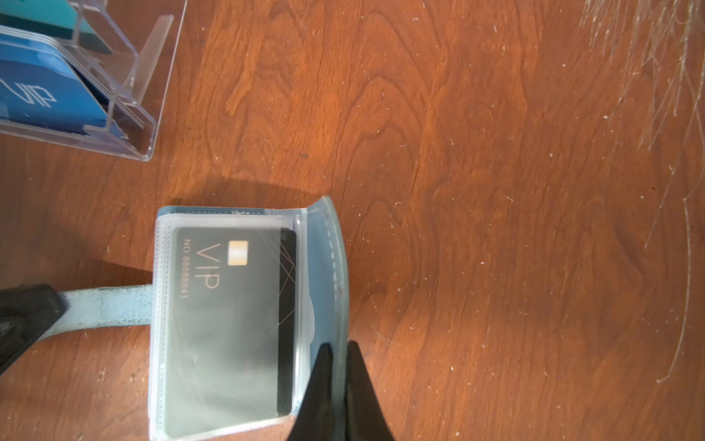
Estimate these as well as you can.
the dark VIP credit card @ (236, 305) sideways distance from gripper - 5cm to the left.
